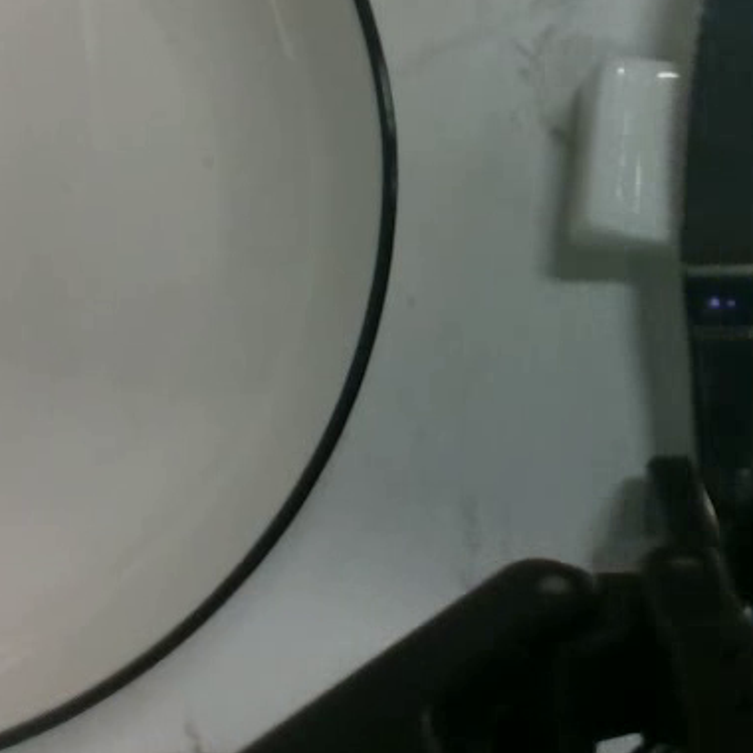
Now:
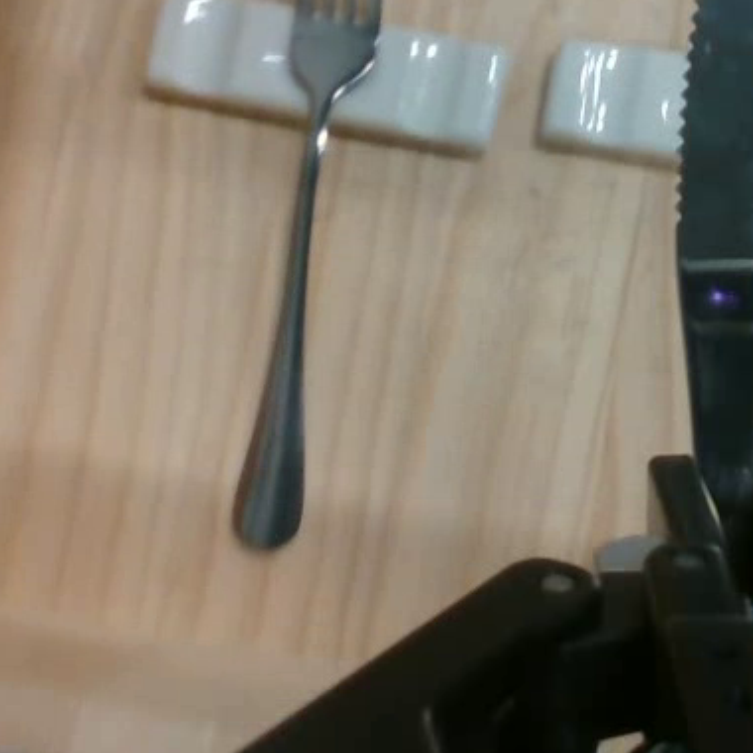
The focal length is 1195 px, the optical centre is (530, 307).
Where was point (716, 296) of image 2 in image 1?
moved
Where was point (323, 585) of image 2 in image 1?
out of view
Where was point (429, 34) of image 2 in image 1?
out of view
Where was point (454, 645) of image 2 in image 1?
on the gripper
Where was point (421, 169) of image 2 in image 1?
out of view
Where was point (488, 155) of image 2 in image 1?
out of view
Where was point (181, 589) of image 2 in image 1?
out of view
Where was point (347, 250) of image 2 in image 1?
out of view
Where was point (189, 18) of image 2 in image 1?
out of view
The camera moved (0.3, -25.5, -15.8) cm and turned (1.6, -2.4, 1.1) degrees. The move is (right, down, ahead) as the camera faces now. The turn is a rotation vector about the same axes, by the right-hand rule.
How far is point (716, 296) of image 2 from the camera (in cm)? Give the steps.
Same point in image 1: it moved, so can't triangulate
Depth ≈ 16.8 cm
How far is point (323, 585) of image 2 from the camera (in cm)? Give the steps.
Same point in image 1: out of view, so can't triangulate
Depth ≈ 37.0 cm
